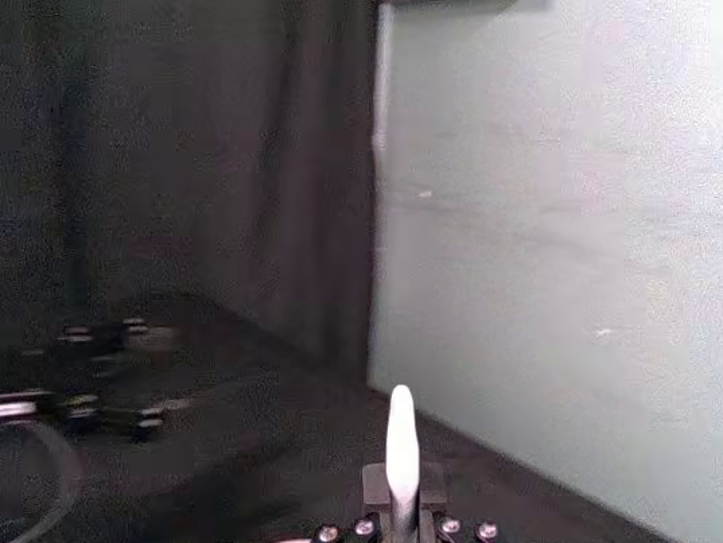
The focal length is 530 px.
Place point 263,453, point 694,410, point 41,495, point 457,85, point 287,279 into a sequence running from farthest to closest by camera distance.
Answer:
point 287,279, point 457,85, point 694,410, point 263,453, point 41,495

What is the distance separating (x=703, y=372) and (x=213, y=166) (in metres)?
0.75

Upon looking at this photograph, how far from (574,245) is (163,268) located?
2.070 feet

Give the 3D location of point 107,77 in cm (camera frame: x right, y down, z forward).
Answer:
(-34.9, -26.6, 73.0)

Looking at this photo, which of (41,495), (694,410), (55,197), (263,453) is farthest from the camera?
(55,197)

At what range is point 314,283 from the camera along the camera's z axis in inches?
38.08

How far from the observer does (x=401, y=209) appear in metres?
0.93

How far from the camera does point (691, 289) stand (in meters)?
0.64

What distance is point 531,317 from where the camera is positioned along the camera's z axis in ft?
2.59

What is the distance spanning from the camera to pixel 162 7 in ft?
2.43

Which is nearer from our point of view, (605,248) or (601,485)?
(605,248)

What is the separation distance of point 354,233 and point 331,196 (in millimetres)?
76

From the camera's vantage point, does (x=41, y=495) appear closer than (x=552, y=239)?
Yes

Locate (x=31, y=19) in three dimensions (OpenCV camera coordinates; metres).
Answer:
(-0.410, -0.313, 0.662)

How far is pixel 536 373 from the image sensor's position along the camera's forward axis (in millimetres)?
798

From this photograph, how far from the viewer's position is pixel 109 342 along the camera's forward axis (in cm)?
41.0

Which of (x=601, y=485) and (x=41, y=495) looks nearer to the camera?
(x=41, y=495)

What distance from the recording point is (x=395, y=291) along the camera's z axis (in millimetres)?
967

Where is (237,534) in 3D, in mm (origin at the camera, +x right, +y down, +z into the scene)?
(-92, 195, 389)

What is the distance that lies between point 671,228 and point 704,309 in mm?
105

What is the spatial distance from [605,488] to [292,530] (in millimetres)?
553

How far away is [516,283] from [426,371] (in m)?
0.25

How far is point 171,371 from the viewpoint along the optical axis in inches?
24.64
